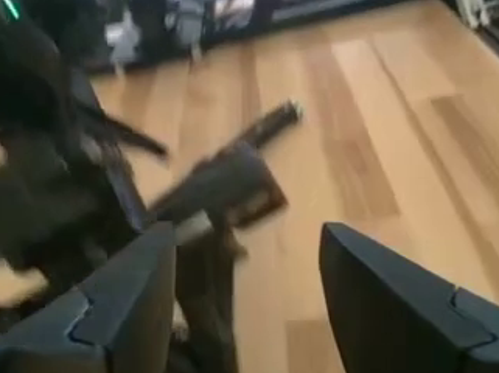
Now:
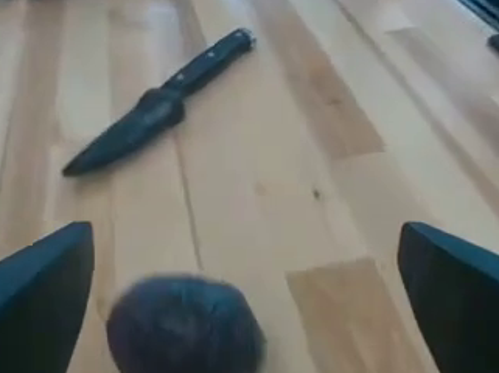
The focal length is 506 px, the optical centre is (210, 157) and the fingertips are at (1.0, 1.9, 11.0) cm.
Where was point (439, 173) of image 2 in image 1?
[445, 237]
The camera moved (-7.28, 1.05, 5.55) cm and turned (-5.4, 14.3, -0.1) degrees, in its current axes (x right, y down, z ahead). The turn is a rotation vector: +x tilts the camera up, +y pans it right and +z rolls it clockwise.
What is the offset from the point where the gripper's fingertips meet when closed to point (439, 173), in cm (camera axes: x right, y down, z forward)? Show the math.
Match in image 1: (445, 237)
Lens distortion: small
Without the rotation = (445, 237) rotated by (5.4, -14.3, 0.1) degrees = (303, 184)
Shift in x = 303 - 439 = -136 px
Pixels from centre = 303 - 210 = 93 px
Depth = (focal length * move right - pixels from centre * move ahead) / shift = (506 * (-7.28) - 93 * 5.55) / (-136) = (-3683.68 - 516.15) / (-136) = -4199.83 / (-136) = 30.9 cm
Right of the camera = (x - centre x) * depth / focal length = (439 - 210) * 30.9 / 506 = 14.0 cm
Down from the camera = (y - centre y) * depth / focal length = (173 - 157) * 30.9 / 506 = 1.0 cm
Offset = (right, down, depth) - fingertips = (14.0, 1.0, 30.9) - (1.0, 1.9, 11.0) = (13.0, -0.9, 19.9) cm
Between the fingers? no
